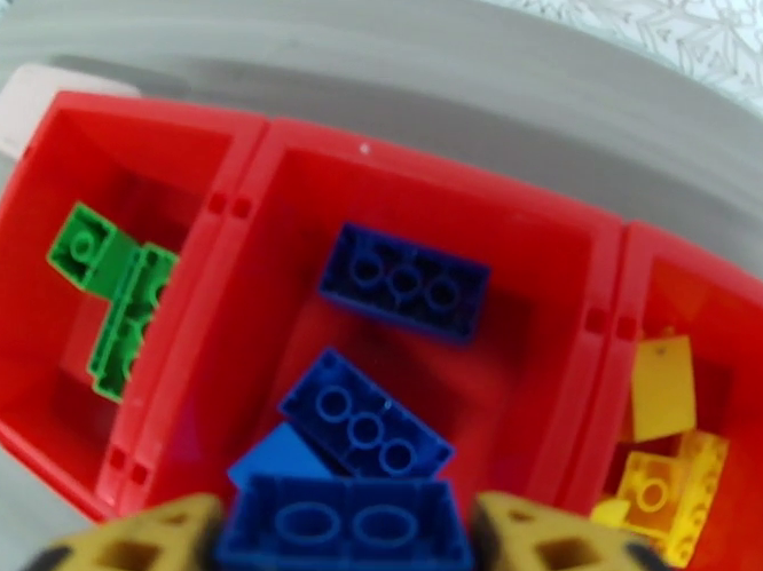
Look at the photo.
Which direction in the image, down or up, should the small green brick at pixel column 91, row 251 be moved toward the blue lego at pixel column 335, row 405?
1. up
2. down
2
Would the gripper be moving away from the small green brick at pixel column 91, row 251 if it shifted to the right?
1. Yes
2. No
1
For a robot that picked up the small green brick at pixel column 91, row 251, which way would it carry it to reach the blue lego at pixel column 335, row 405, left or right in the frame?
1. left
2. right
2
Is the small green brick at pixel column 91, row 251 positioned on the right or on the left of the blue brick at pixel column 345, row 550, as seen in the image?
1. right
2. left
2
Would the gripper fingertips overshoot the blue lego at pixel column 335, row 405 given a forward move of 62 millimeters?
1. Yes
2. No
2
